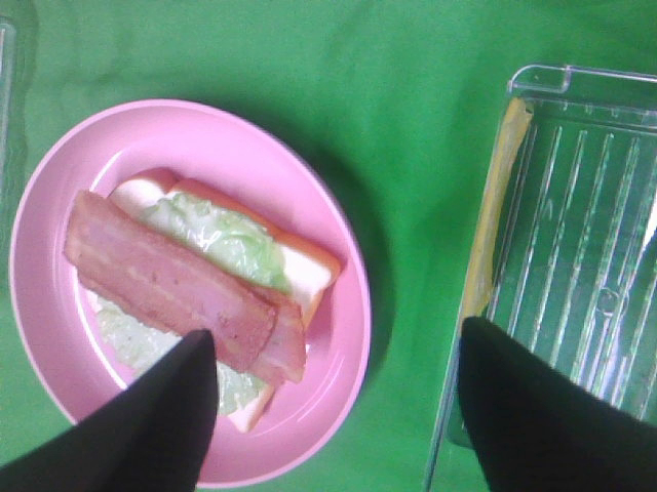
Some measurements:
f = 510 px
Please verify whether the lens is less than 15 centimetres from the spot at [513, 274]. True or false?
False

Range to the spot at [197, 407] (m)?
Roughly 0.104 metres

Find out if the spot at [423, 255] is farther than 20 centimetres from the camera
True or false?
True

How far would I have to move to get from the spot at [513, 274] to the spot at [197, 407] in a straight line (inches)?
Roughly 7.5 inches

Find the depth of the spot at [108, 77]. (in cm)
Roughly 29.5 centimetres

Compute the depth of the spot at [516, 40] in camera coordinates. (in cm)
Roughly 24.0 centimetres

